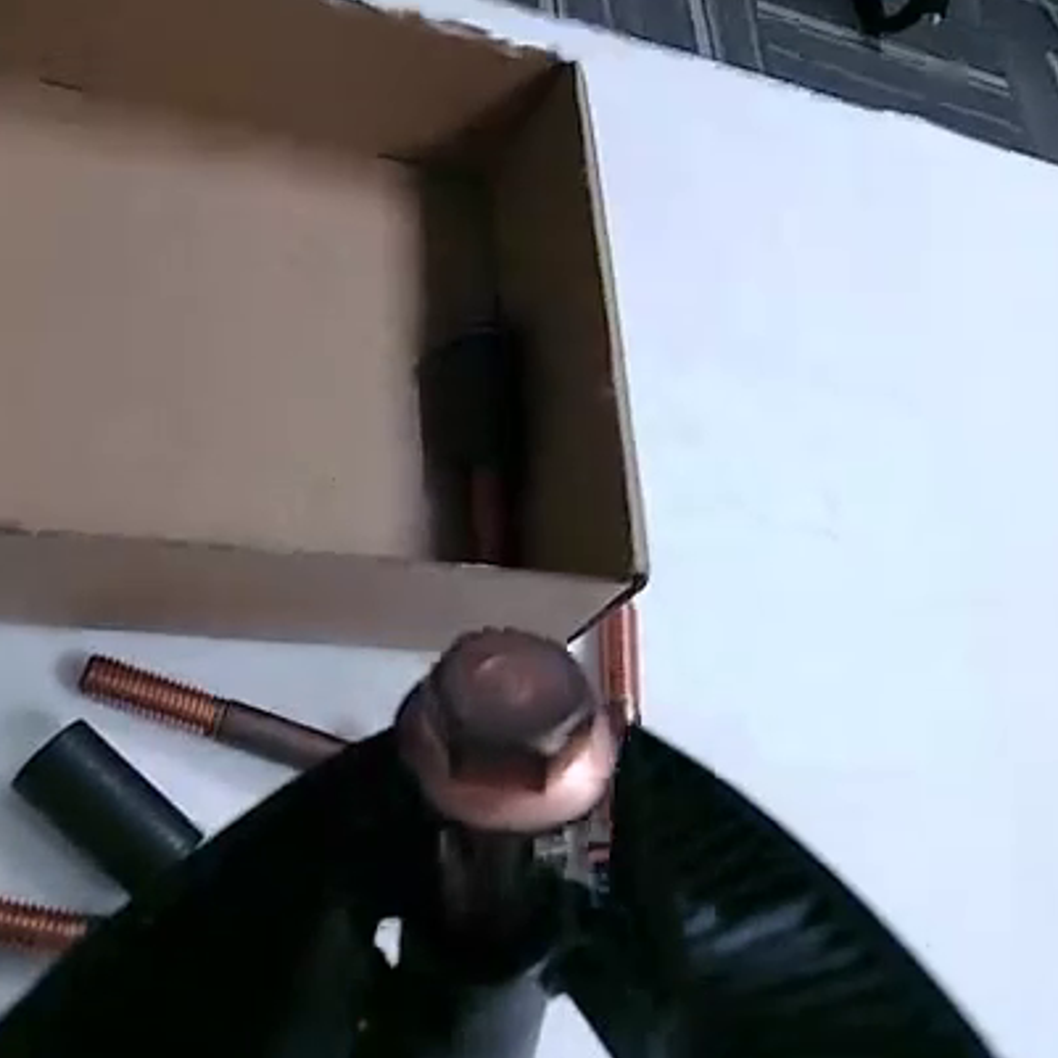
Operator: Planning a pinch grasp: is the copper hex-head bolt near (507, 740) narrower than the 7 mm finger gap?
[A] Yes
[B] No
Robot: B
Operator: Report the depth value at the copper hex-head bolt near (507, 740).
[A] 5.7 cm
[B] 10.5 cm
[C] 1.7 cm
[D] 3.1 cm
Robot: B
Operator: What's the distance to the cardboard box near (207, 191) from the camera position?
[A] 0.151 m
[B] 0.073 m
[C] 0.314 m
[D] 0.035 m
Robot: C
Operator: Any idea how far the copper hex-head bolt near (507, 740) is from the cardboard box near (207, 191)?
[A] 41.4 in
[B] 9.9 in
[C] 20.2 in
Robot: B
